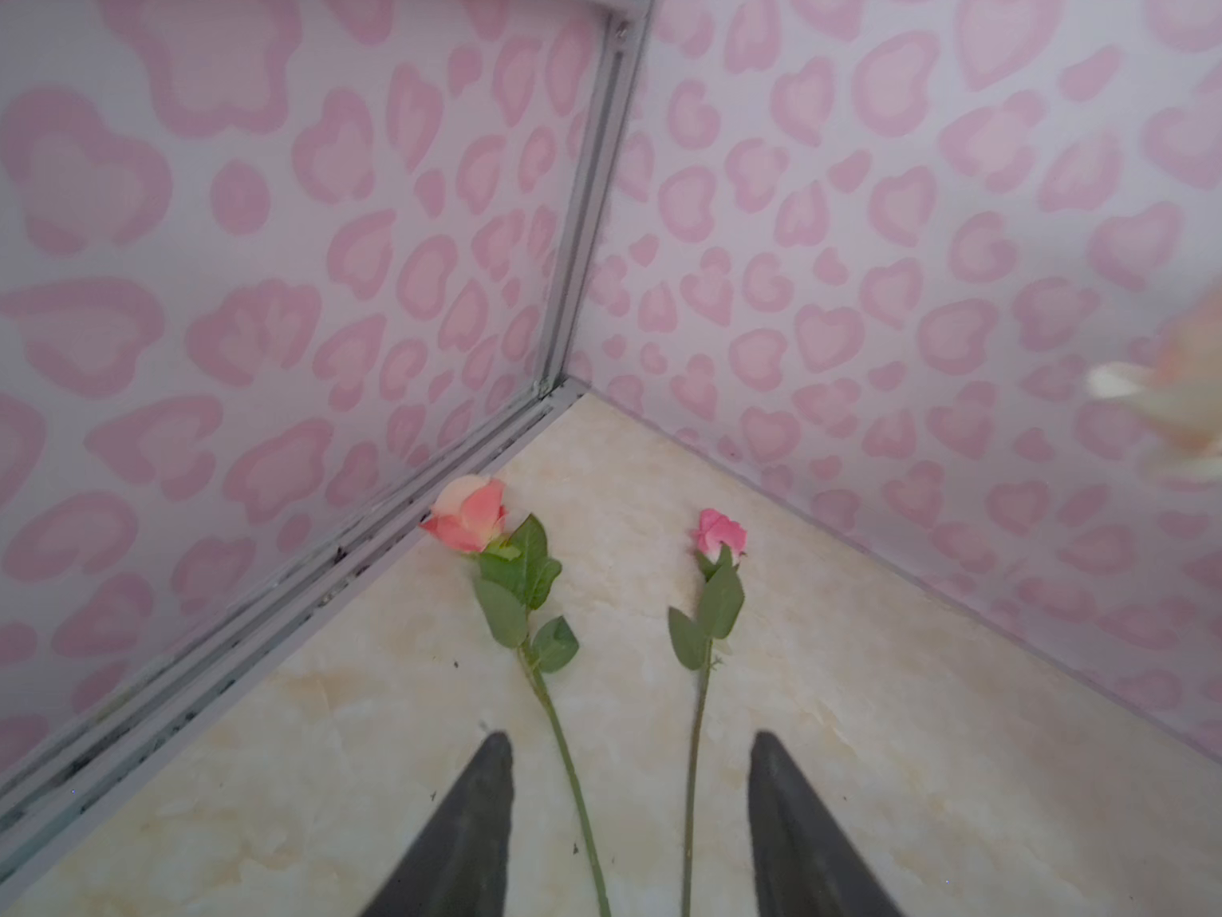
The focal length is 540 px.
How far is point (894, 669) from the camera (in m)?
0.525
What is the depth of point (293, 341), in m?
0.370
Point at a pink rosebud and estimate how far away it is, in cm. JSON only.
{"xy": [718, 531], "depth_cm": 53.1}
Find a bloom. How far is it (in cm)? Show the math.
Pixel: (463, 524)
Edge pixels: (440, 492), (502, 531)
Size in pixels = √((502 − 440)² + (531 − 492)²) = 73 px
True size ≈ 5.8 cm
Depth = focal length × true size / size in pixels = 540 × 5.8 / 73 = 42.9 cm
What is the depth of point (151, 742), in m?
0.337
